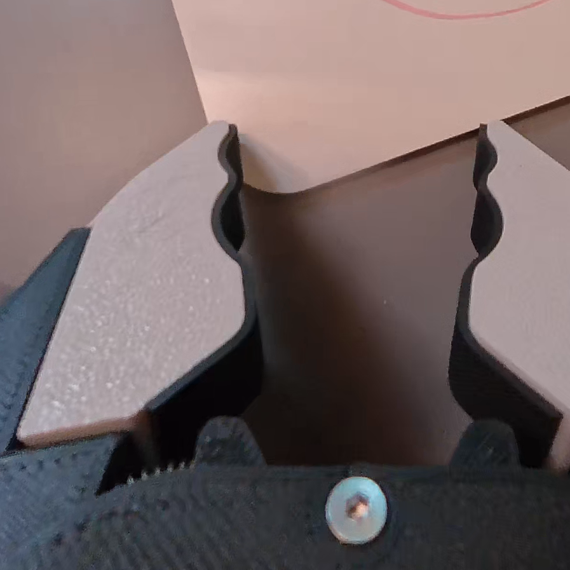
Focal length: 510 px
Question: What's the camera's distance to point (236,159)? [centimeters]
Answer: 12.2 centimeters

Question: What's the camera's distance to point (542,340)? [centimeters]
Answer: 7.1 centimeters

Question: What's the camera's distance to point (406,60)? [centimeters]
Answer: 13.6 centimeters

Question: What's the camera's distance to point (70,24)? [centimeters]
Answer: 15.6 centimeters

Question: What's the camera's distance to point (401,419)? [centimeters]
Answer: 13.9 centimeters

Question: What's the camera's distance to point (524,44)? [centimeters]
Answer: 12.9 centimeters

